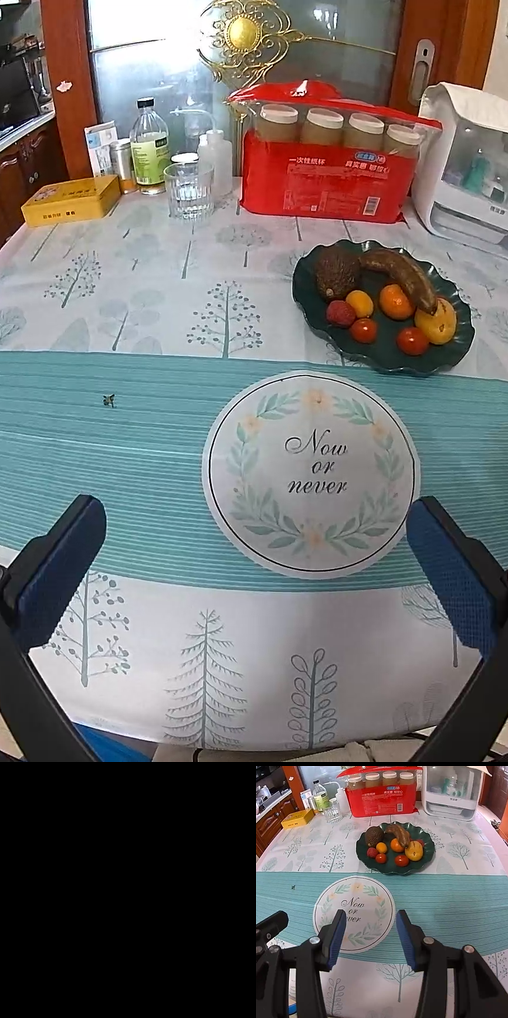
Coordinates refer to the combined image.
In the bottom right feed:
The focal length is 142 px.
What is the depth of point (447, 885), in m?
0.33
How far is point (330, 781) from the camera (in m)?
0.65
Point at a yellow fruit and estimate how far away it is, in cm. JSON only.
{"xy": [414, 850], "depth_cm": 36.1}
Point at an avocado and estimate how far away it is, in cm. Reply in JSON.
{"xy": [374, 836], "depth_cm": 41.4}
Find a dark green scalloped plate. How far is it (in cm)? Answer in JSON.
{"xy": [428, 856], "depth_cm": 37.1}
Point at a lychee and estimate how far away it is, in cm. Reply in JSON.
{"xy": [371, 852], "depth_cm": 40.2}
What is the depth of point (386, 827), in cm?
44.4
